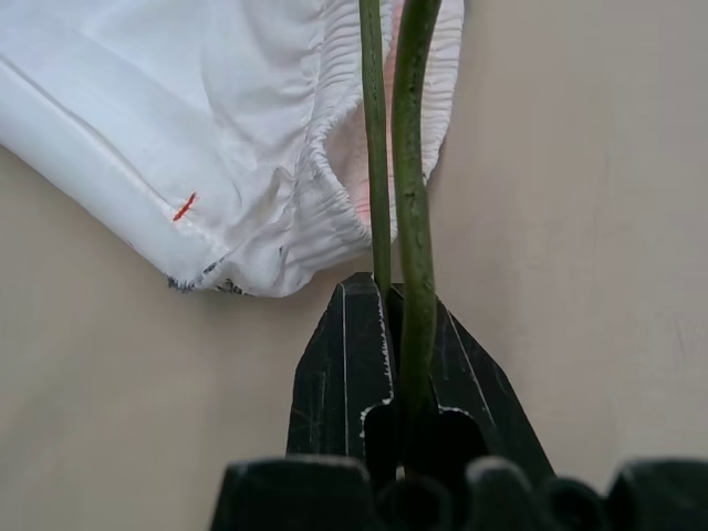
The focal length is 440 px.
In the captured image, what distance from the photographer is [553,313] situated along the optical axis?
0.143m

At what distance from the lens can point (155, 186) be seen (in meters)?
0.125

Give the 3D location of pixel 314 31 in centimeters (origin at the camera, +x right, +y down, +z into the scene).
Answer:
(-1.1, -7.5, 13.9)

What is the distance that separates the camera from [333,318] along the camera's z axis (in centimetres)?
7.3

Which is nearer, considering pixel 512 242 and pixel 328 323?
pixel 328 323

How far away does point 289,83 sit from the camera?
0.452ft

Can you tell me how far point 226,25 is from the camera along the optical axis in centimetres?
14.6

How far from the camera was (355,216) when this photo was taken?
0.103 m

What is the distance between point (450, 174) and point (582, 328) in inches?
2.64

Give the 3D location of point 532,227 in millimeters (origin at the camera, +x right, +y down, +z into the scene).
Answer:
(63, -13, 149)

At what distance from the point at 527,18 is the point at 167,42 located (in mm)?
133

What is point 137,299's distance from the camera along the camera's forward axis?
0.135 m

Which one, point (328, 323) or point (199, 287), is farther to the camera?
point (199, 287)

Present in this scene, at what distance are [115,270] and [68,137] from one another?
43 mm

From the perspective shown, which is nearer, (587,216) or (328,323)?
(328,323)

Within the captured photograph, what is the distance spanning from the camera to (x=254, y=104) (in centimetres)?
13.8

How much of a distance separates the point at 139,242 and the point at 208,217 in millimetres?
21

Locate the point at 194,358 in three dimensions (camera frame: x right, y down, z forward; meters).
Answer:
(-0.047, 0.028, 0.132)

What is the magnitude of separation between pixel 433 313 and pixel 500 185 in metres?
0.101

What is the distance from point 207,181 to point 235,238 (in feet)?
0.072

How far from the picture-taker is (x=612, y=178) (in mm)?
157
